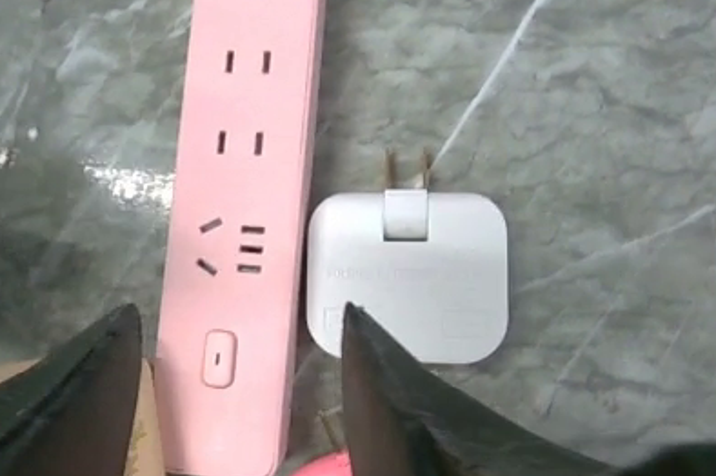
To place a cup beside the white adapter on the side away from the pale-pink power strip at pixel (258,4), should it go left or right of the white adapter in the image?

Right.

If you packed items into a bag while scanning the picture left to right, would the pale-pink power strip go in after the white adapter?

No.

